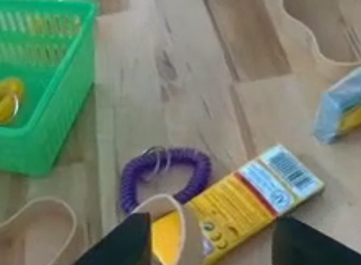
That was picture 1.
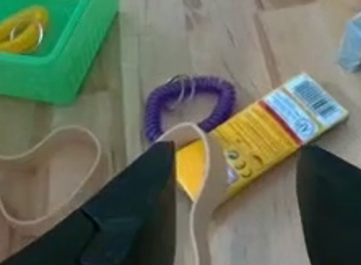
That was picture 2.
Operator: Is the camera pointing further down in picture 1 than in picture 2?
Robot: no
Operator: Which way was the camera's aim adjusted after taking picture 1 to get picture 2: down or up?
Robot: down
